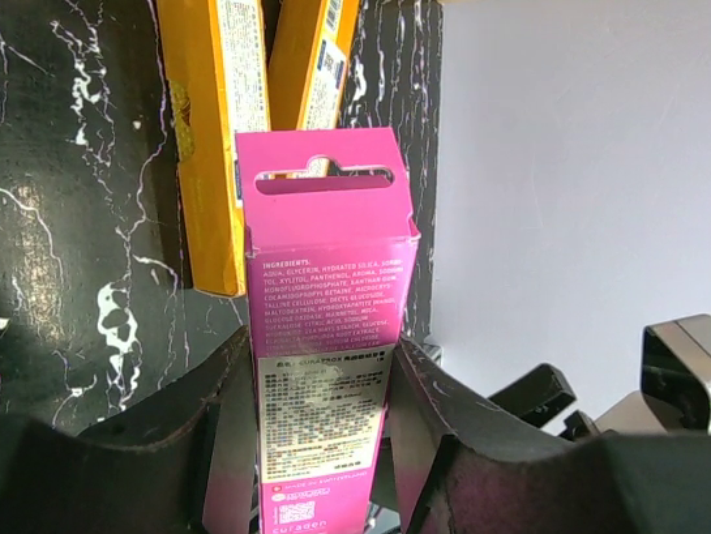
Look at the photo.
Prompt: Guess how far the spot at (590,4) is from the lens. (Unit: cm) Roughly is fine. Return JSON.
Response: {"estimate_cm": 68}

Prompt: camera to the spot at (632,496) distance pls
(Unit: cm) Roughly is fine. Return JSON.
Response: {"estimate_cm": 4}

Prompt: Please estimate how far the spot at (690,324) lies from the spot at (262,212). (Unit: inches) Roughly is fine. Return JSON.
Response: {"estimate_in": 7}

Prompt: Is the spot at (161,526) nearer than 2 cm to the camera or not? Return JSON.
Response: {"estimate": false}

